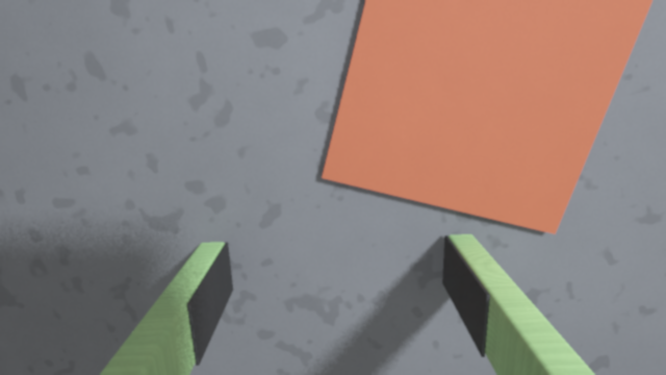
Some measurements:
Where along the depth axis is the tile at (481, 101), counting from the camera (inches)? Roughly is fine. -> about 5 in
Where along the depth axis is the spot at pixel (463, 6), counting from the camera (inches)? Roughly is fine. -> about 4 in
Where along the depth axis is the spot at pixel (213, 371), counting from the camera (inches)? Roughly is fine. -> about 6 in
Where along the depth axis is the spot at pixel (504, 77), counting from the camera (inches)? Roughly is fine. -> about 4 in
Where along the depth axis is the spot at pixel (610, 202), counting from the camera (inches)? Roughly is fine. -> about 5 in
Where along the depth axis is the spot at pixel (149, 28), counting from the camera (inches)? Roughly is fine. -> about 4 in
